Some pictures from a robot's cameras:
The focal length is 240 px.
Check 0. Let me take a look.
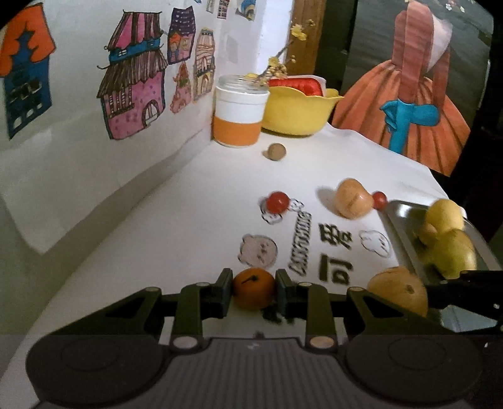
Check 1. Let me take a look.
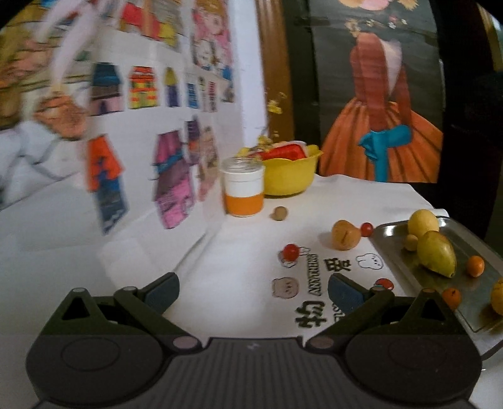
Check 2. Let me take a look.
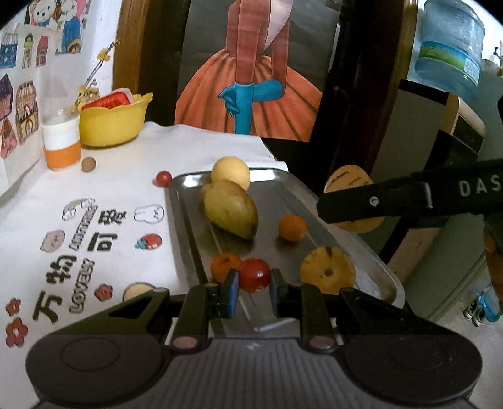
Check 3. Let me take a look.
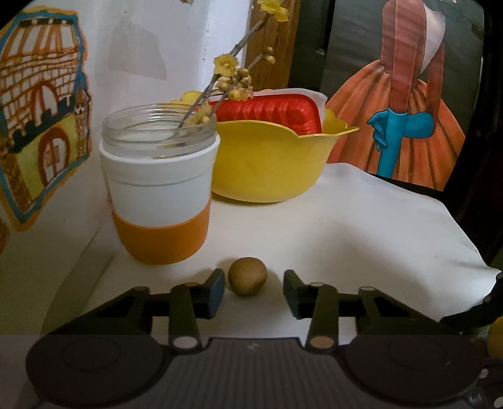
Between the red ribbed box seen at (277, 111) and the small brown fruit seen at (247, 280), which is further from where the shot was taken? the red ribbed box
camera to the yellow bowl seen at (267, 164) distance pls 0.198 metres
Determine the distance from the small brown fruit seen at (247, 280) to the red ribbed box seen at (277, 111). 0.156 metres
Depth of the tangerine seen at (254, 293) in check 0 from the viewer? 0.138 metres
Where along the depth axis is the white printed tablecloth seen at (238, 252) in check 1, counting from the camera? 0.354 metres
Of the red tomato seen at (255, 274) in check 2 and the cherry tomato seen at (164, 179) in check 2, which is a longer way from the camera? the cherry tomato
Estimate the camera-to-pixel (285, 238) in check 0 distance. 0.217 metres
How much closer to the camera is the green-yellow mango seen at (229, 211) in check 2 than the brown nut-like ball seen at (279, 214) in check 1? 0.190 metres
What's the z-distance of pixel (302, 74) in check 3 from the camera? 0.501 metres
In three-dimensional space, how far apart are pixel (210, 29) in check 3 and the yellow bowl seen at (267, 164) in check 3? 0.283 metres
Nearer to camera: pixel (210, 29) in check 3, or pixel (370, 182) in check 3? pixel (210, 29) in check 3
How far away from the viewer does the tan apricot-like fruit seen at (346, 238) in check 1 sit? 0.313 metres
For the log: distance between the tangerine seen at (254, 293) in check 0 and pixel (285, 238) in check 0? 0.088 metres
